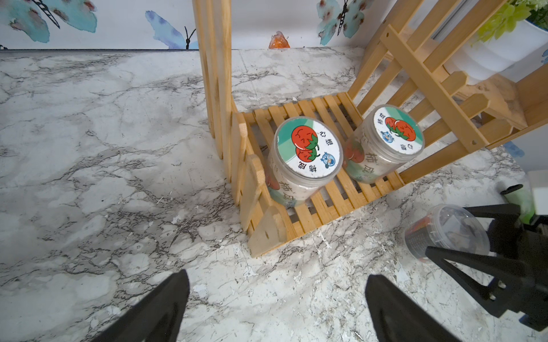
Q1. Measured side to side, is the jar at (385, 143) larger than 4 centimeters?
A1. Yep

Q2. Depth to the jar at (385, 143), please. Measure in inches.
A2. 9.7 inches, roughly.

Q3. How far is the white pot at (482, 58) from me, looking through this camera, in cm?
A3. It's roughly 36.2 centimeters from the lens.

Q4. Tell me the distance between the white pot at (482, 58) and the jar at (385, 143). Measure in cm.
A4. I'd say 32.2 centimeters.

